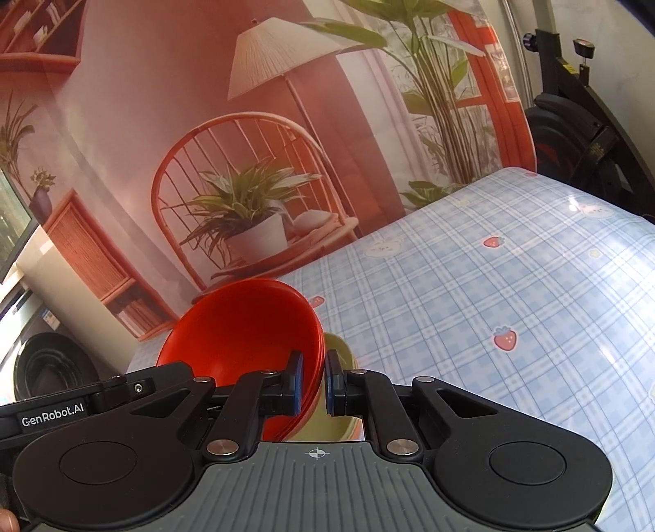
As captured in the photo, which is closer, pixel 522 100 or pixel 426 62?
pixel 426 62

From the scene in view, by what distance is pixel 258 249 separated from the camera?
0.700m

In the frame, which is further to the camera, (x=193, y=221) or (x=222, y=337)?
(x=193, y=221)

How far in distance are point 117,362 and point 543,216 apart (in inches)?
68.74

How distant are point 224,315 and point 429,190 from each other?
61.3 centimetres

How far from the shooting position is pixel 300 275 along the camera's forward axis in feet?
1.786

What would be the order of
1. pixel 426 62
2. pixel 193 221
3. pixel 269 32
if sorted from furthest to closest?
pixel 193 221
pixel 426 62
pixel 269 32

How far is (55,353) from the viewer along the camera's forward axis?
1.021 meters

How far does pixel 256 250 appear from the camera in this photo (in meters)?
0.699

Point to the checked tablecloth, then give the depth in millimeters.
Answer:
(512,287), 294 millimeters

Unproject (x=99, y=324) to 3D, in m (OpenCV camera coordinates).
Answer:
(-1.012, 0.184, 1.193)

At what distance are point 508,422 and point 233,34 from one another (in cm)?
65.9

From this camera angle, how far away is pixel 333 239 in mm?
707

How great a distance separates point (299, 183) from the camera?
0.625m

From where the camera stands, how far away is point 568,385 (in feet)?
0.611

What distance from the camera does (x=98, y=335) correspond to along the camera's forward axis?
122.4 cm

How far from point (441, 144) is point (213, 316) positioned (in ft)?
2.046

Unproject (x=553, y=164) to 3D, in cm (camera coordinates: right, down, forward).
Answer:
(66.3, -33.5, 60.0)
